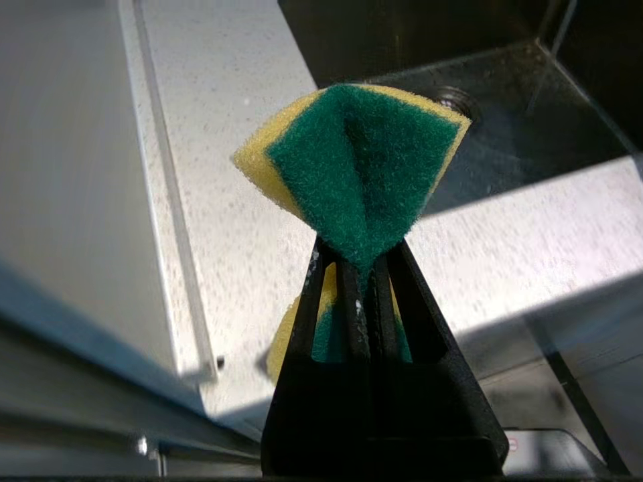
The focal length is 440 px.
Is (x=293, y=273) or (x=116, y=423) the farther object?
(x=293, y=273)

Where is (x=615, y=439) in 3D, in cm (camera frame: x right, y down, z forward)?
(63.4, 42.9, 92.5)

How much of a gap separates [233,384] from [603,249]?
1.010 feet

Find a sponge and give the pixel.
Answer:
[360,173]

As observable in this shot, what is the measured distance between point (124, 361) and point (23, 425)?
0.047m

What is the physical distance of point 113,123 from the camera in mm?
297

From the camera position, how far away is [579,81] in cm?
74.9

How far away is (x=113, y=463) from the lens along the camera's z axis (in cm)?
25.8

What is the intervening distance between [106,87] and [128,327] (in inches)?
7.47

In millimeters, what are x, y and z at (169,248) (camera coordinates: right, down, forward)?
(-108, 5, 310)

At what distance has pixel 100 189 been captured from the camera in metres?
0.231

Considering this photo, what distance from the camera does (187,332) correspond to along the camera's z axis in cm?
28.0

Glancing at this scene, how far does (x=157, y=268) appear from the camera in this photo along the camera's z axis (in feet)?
0.965

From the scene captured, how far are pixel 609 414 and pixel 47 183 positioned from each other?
3.651 feet

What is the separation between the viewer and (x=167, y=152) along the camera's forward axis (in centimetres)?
39.1

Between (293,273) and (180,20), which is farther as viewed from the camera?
(180,20)

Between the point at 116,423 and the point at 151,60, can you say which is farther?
the point at 151,60

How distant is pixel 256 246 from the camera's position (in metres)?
0.358
